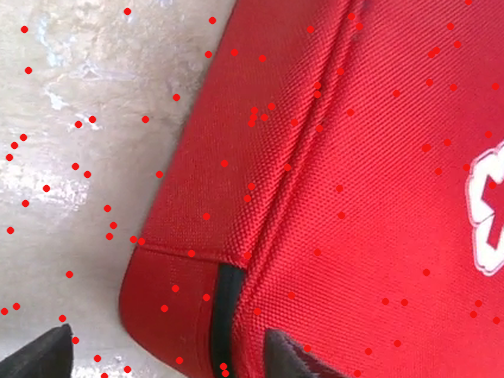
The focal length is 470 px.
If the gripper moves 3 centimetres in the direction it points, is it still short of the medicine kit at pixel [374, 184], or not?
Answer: yes
